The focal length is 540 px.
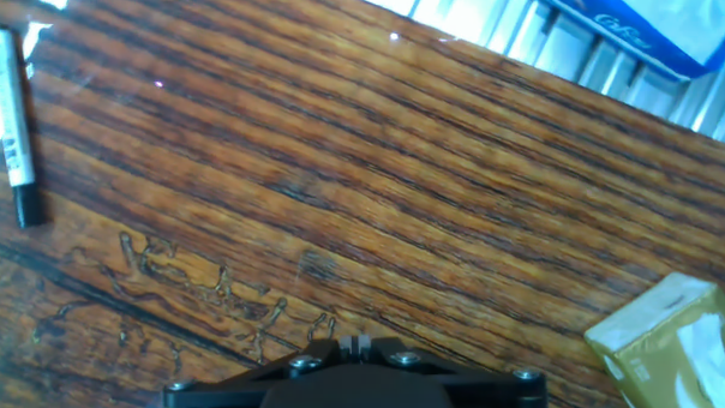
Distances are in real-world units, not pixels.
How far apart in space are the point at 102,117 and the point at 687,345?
0.446m

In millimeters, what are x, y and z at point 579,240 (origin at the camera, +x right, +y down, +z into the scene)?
(170, 29, 427)

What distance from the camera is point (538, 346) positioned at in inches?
16.97

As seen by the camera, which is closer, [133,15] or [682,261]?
[133,15]

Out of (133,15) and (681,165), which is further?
(681,165)

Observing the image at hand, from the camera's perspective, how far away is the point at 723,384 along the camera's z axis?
0.368 m

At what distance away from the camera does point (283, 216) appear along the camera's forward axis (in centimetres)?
41.3

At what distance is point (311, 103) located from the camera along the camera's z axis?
1.342 ft

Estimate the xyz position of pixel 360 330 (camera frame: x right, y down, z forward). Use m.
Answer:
(-0.001, 0.098, 0.422)

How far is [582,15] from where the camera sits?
40.3 centimetres

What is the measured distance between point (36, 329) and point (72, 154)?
0.133m

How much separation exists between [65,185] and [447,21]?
31.0 centimetres

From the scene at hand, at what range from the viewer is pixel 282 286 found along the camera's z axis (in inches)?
16.38

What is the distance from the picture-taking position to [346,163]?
0.413 m

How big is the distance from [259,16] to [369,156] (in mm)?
132

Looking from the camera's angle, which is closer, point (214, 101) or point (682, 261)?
point (214, 101)

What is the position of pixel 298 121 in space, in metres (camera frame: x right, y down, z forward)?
(-0.049, -0.062, 0.409)

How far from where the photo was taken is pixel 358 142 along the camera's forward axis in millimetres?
413

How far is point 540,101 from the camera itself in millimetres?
419

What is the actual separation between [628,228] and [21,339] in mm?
471

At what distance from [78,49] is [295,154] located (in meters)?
0.174
